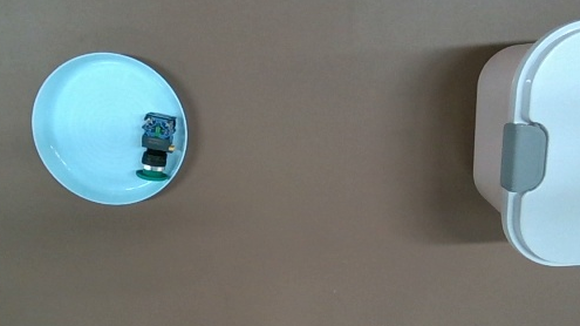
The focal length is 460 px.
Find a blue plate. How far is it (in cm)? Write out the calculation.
Pixel: (93, 104)
Endpoints: (33, 128), (185, 128)
Span in pixels = 185 - 33 = 152 px
Physical span ≈ 18.2 cm
Distance from the camera = focal length × physical span / span in pixels = 460 × 18.2 / 152 = 55.1 cm
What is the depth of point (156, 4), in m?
0.523
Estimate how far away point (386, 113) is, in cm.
55.9
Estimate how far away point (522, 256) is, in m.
0.612
